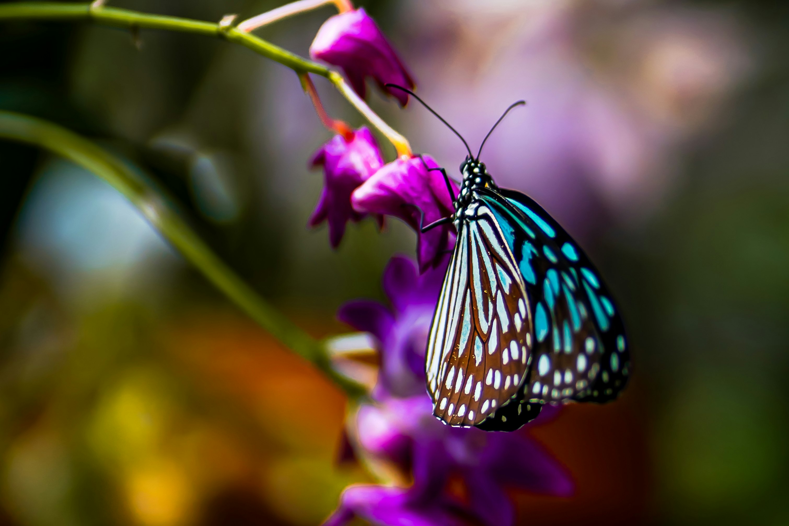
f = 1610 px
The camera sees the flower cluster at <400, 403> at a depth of 290 mm.
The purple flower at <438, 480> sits 282 mm from the camera.
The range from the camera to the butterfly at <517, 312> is 267 mm.
